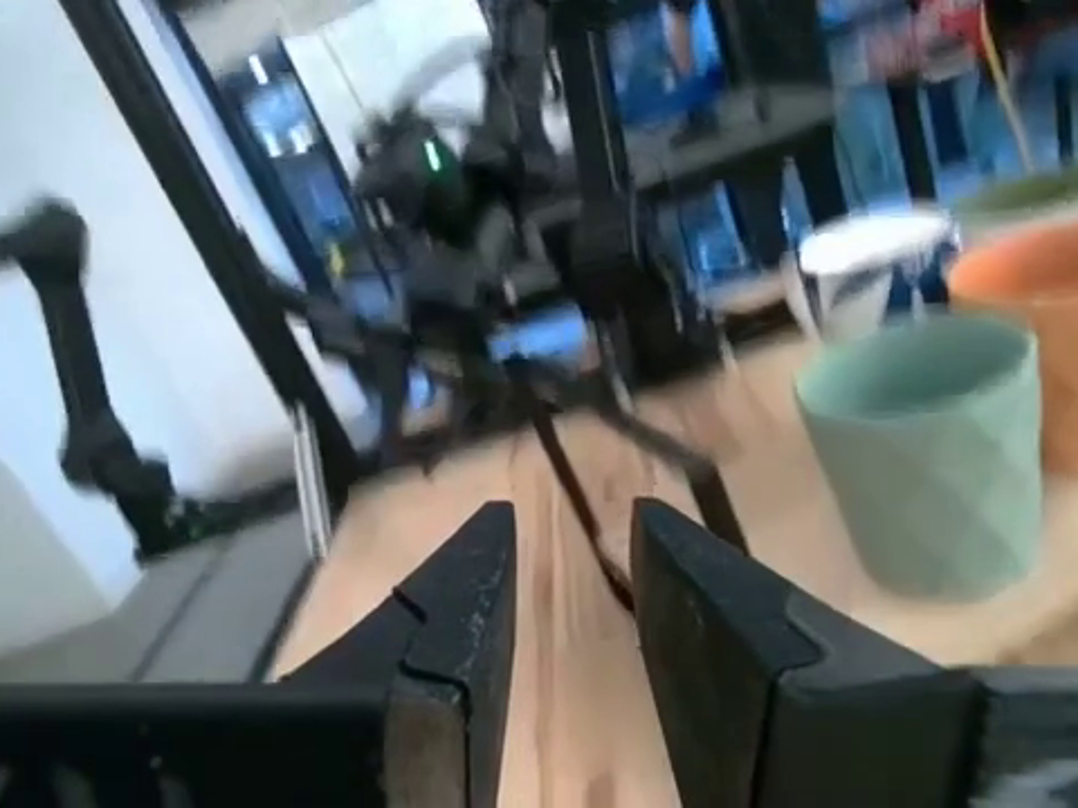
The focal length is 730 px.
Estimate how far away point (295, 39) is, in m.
3.16
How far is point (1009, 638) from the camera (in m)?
0.29
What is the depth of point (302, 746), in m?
0.04
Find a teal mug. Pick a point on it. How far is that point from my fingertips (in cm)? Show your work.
Where the fingertips would meet: at (576, 529), depth ≈ 10.9 cm
Teal mug: at (912, 463), depth ≈ 27.8 cm
Ahead = object depth - fingertip depth = 27.8 - 10.9 = 16.9 cm
Right of the fingertips ≈ 14.6 cm
Down from the fingertips ≈ 0.4 cm
Total distance = sqrt(ahead^2 + right^2 + down^2) = sqrt(16.9^2 + 14.6^2 + 0.4^2) = 22.3 cm
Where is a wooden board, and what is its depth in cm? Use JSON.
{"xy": [585, 732], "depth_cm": 38.3}
